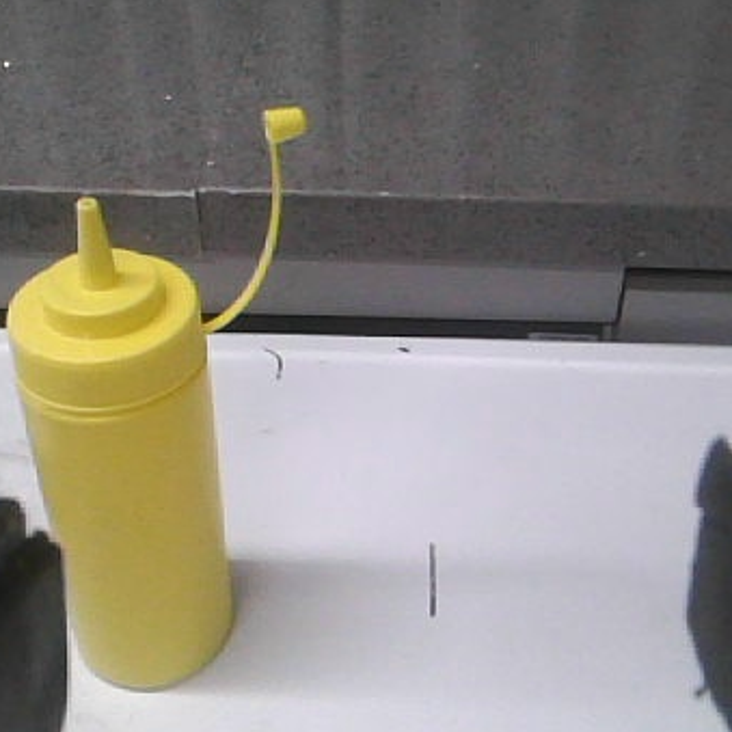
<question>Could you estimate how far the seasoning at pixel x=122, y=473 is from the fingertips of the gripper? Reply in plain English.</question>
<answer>The separation between the fingertips and the seasoning at pixel x=122, y=473 measures 9 inches.</answer>
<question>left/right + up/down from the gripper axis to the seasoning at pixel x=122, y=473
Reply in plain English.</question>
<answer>To center the seasoning at pixel x=122, y=473 on the tool axis, the gripper moves 3 inches left and 4 inches down.</answer>
